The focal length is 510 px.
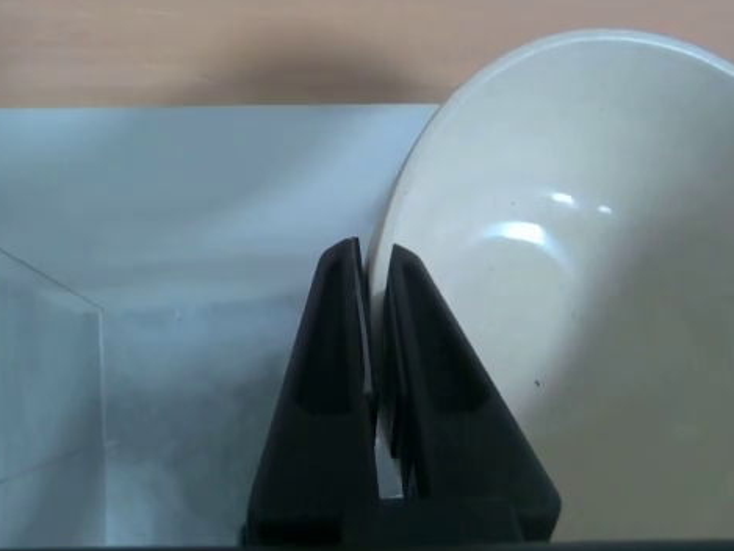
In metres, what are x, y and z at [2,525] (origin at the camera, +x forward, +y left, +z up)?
(0.448, 0.342, -0.234)

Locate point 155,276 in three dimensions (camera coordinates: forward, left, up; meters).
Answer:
(0.600, 0.255, -0.001)

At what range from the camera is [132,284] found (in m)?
0.624

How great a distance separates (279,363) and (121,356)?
252 millimetres

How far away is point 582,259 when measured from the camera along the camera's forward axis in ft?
0.642

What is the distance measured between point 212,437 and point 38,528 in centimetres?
30.4

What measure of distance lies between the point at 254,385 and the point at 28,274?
41.9cm

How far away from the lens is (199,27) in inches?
8.50

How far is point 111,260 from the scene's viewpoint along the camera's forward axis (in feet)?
1.640

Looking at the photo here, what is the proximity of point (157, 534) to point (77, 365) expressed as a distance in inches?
12.28

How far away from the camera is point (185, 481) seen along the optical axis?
2.586 ft

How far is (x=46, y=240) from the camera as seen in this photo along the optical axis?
413 mm

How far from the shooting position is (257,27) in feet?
0.707

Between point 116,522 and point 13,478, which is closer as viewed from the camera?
point 13,478

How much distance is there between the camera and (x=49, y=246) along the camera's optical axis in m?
0.433

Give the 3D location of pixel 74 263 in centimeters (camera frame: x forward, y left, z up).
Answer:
(49.4, 29.5, 1.2)

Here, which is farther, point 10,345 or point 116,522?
point 116,522

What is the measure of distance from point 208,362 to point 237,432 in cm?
12.5

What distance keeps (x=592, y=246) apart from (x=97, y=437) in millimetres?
777

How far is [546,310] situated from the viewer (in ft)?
0.637
